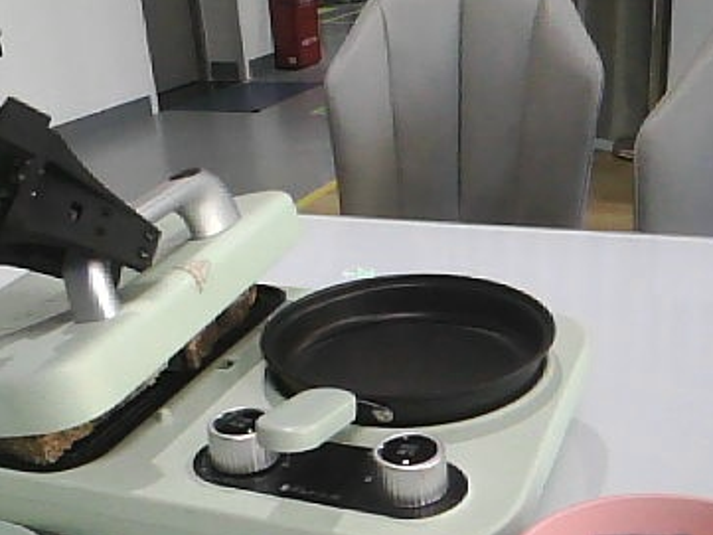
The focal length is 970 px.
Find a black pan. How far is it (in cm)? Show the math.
Location: (431, 348)
Edge pixels: (263, 350), (548, 350)
Span in pixels = 548 - 263 = 285 px
Real span: about 15.5 cm
Depth = focal length * real span / span in pixels = 970 * 15.5 / 285 = 52.8 cm
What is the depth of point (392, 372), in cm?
54.6
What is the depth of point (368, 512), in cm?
42.0
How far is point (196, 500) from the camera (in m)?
0.439
